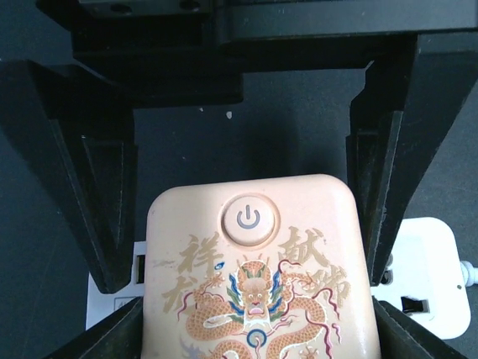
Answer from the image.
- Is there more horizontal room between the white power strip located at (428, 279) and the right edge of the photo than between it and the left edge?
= no
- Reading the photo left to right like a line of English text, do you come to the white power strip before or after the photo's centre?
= after
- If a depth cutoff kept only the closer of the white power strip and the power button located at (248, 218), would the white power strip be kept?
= no
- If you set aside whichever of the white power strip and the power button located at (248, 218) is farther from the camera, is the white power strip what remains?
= no
